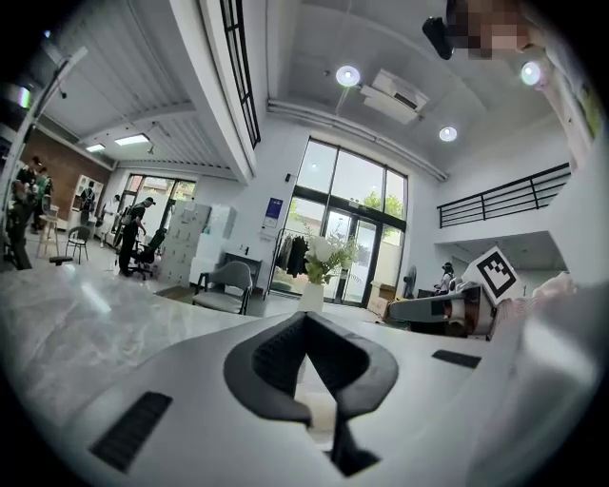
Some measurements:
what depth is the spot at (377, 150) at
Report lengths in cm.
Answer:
~359.8cm
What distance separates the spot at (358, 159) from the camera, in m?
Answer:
~3.860m
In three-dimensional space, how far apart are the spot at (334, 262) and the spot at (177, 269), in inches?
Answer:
~130.4in
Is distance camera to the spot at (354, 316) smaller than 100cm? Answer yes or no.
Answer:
no
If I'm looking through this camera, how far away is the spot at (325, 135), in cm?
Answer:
~349.3cm
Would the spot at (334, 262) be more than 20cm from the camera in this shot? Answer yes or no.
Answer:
yes
